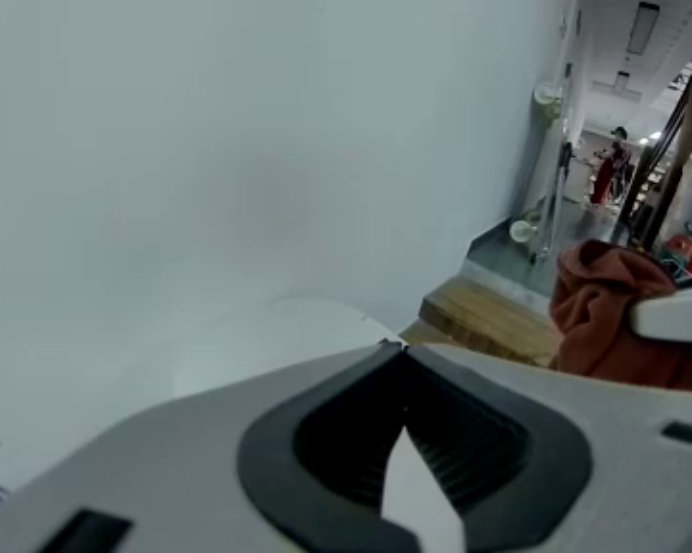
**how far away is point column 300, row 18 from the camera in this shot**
30.5 cm

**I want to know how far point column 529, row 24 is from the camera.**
74.3 cm

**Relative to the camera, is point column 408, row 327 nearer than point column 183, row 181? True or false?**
false

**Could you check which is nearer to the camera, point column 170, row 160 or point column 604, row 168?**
point column 170, row 160

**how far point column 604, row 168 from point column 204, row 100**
498.9 cm

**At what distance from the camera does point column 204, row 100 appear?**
30.1 cm

